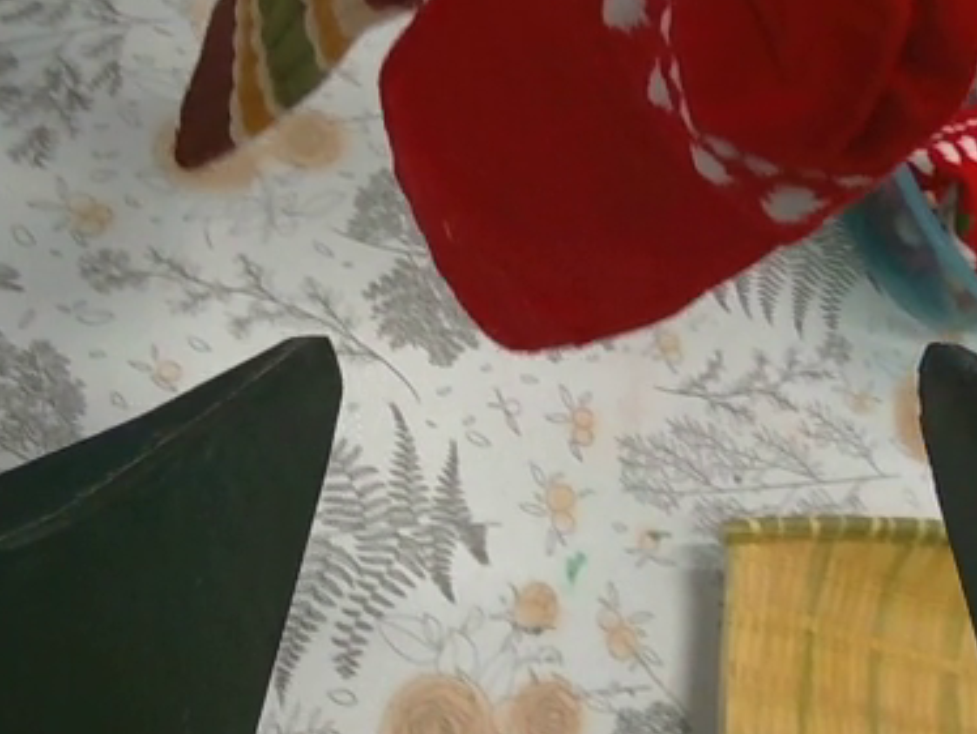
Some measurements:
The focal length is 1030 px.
Query: The red sock at pixel (x=711, y=19): still ahead of the fingertips after they advance 60 millimetres in the direction they face?
Result: No
Query: left or right to line up w/ the red sock at pixel (x=711, y=19)?
Result: Right
